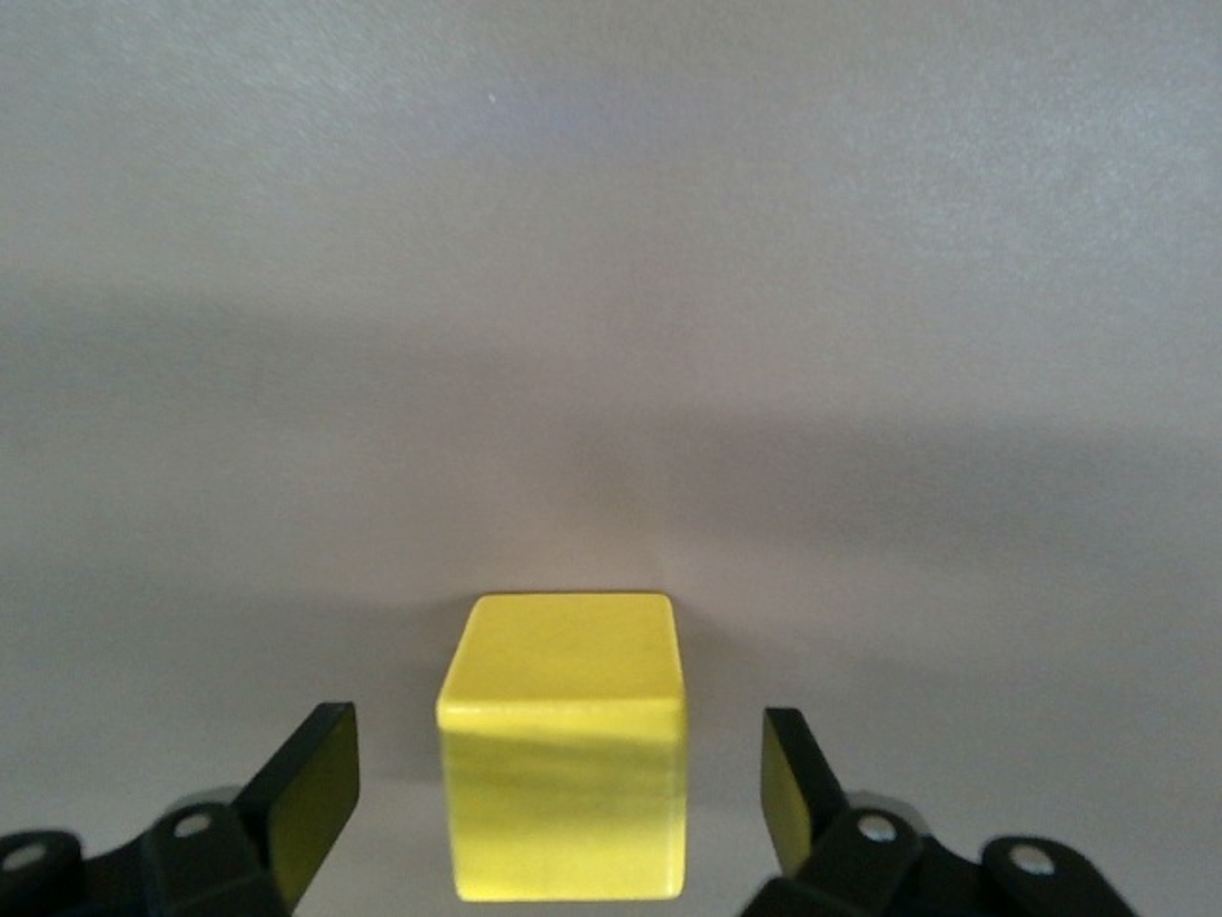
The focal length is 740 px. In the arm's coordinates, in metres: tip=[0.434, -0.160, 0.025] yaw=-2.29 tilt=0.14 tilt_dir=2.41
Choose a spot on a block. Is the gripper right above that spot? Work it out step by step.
Block: pixel (566, 746)
Going straight down, the gripper lands at: (567, 730)
Gap right in the image ≈ 0.000 m
Gap up in the image ≈ 0.004 m
Image right, in the arm's axes = (cos(yaw), sin(yaw)) = (cos(-2.29), sin(-2.29)) = (-0.659, -0.752)
Image up, in the arm's axes = (-sin(yaw), cos(yaw)) = (0.752, -0.659)
Move = gap right × image right + gap up × image up = 0.000 × (-0.659, -0.752) + 0.004 × (0.752, -0.659) = (0.003, -0.003) m
Goal = tip + move = (0.434, -0.160) + (0.003, -0.003) = (0.437, -0.163) m
Length of the move = √(0.003² + (-0.003)²) = 0.004 m
Lined up (within 0.02 m)? 0.004 < 0.02, so yes
